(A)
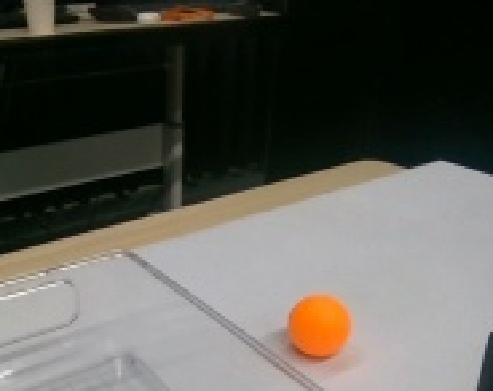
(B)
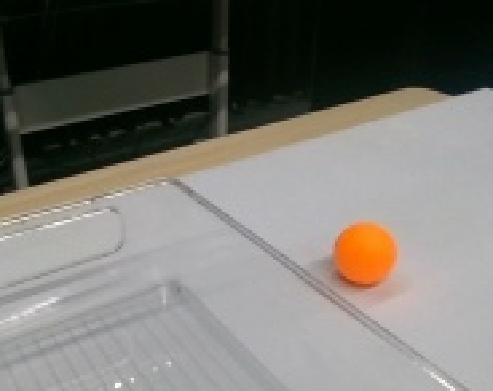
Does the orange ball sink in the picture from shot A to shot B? no
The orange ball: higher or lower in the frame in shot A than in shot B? lower
